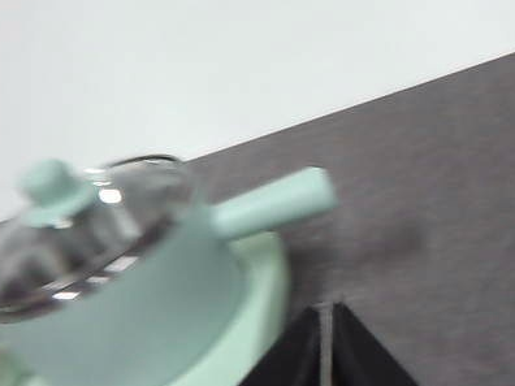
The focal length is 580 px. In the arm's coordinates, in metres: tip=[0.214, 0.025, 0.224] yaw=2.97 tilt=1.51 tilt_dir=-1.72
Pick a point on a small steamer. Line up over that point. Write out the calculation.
Small steamer: pixel (137, 324)
Going straight down, the gripper lands: below the picture
Offset right in the picture ≈ -0.153 m
Offset up in the picture ≈ 0.172 m
Picture right, in the arm's axes = (cos(yaw), sin(yaw)) = (cos(2.97), sin(2.97)) = (-0.985, 0.171)
Picture up, in the arm's axes = (-sin(yaw), cos(yaw)) = (-0.171, -0.985)
Move = offset right · picture right + offset up · picture up = -0.153 · (-0.985, 0.171) + 0.172 · (-0.171, -0.985) = (0.121, -0.196) m
New position = tip + move = (0.214, 0.025) + (0.121, -0.196) = (0.335, -0.171) m
Distance to move = √(0.121² + (-0.196)²) = 0.230 m
Lined up to begin with (within 0.02 m)? 0.230 ≥ 0.02, so no
